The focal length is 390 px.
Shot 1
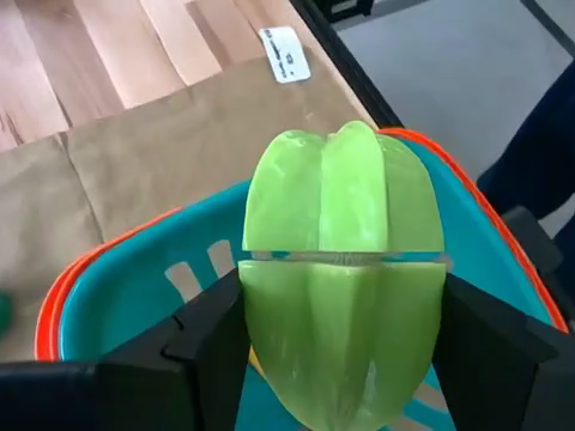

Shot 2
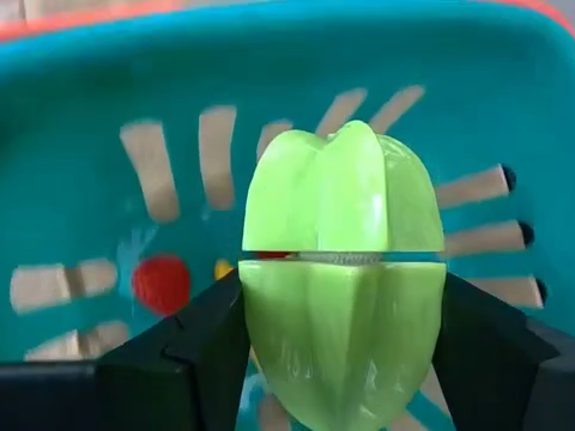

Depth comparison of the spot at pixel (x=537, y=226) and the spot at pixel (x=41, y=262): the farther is the spot at pixel (x=537, y=226).
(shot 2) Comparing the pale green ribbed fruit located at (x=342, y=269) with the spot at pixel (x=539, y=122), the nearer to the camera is the pale green ribbed fruit located at (x=342, y=269).
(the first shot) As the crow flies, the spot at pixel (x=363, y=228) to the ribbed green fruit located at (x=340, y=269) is 1.0 centimeters.
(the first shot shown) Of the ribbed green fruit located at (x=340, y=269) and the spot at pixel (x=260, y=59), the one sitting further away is the spot at pixel (x=260, y=59).
